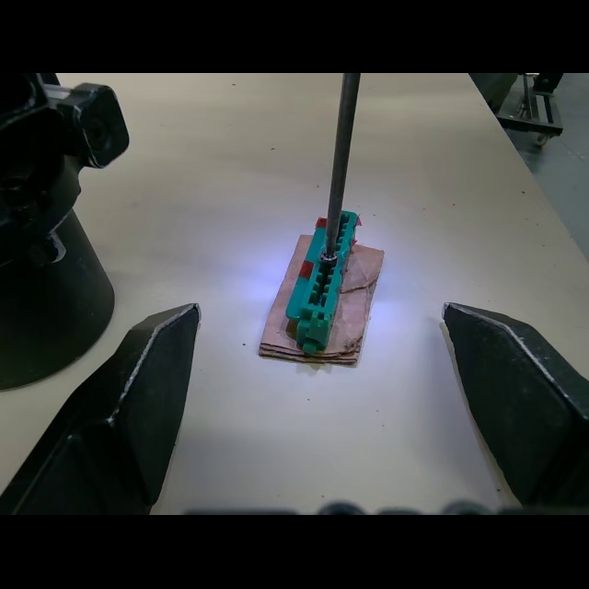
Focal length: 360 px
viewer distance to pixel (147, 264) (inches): 4.9
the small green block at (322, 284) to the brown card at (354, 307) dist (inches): 0.5
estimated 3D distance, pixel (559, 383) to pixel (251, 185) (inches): 5.1
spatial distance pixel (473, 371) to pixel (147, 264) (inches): 4.1
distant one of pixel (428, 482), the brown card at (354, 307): brown card at (354, 307)
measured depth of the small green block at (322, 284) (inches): 4.1
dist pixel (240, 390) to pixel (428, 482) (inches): 1.9
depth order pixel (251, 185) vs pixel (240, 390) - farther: pixel (251, 185)
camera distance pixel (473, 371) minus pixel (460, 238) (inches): -1.7
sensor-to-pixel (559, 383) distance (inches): 2.4
